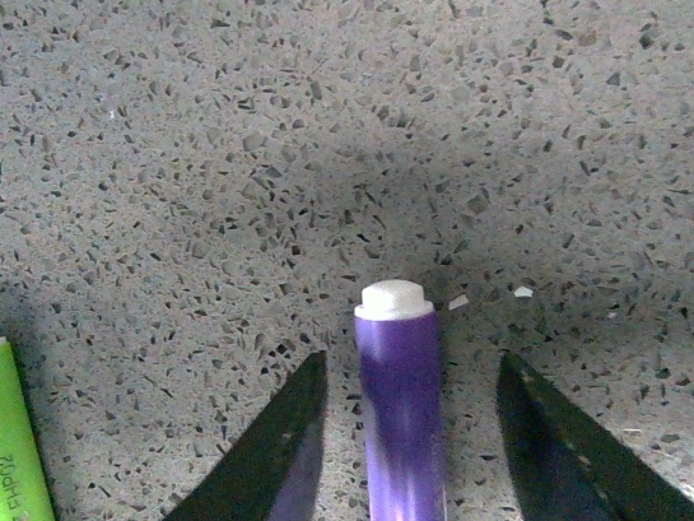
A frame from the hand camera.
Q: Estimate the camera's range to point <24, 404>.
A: 0.119m
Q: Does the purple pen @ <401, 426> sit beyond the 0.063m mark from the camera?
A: yes
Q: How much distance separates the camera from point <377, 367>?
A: 0.095m
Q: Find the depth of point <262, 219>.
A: 0.105m
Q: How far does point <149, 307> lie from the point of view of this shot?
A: 0.111m
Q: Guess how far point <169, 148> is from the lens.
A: 0.107m
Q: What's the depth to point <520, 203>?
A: 0.096m
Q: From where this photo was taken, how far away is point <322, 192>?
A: 0.102m
